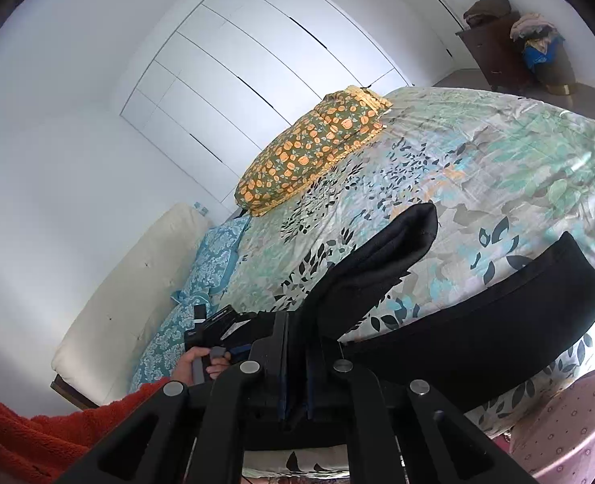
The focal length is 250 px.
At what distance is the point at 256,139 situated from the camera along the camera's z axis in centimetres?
232.1

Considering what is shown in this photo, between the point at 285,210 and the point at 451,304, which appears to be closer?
the point at 451,304

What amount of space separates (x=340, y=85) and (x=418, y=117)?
1.504 meters

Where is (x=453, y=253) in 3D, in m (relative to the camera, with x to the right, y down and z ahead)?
(0.264, 0.017, 0.360)

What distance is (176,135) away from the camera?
228.8 cm

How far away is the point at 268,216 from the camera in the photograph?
1482 mm

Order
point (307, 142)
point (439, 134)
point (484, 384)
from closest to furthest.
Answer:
point (484, 384) → point (439, 134) → point (307, 142)

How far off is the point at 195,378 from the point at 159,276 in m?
1.182

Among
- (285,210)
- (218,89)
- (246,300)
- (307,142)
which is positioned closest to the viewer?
(246,300)

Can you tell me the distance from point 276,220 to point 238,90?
1585 millimetres

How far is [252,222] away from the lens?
1.668 m

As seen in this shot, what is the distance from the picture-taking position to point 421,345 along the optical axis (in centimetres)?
29.2

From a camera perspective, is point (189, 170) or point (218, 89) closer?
point (218, 89)

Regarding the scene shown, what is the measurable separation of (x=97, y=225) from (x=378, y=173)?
185.6cm

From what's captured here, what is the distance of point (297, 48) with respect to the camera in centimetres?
178.5

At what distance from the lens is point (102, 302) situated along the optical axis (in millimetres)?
988

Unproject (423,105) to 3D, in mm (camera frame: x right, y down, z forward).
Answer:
(546, -598, 860)

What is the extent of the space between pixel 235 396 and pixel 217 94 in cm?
261.8

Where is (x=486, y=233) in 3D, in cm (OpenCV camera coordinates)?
(31.5, -1.9, 32.5)

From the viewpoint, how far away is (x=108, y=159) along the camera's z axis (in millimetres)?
1751

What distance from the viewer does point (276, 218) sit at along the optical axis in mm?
1356

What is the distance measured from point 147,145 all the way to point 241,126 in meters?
1.116

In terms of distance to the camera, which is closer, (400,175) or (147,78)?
(400,175)
